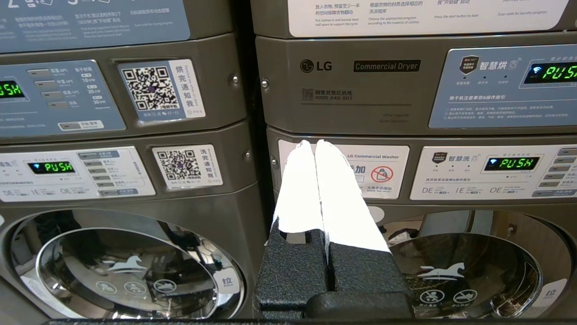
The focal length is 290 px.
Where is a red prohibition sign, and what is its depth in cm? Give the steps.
Pixel: (381, 174)
Edges: (371, 174), (393, 174)
Size in the image = 393 - 371 = 22 px
Real size ≈ 3.5 cm
Depth = focal length × real size / size in the image = 290 × 3.5 / 22 = 46.1 cm
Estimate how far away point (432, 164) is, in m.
0.448
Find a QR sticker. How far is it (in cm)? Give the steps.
Pixel: (151, 87)
Edges: (129, 90), (174, 87)
Size in the image = √((174 - 129)² + (90 - 87)²) = 45 px
Real size ≈ 6.4 cm
Depth = focal length × real size / size in the image = 290 × 6.4 / 45 = 41.2 cm
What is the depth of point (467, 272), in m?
0.649
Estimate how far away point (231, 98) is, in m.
0.440
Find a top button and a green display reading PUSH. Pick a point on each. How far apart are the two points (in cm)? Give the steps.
Top button: pixel (41, 72), depth ≈ 38.4 cm
Green display reading PUSH: pixel (514, 163), depth ≈ 44.2 cm
Gap across the image ≈ 67.9 cm
Depth gap = 44.2 - 38.4 = 5.8 cm
Total distance = √(gap across the image² + depth gap²) = √(67.9² + 5.8²) = 68.1 cm
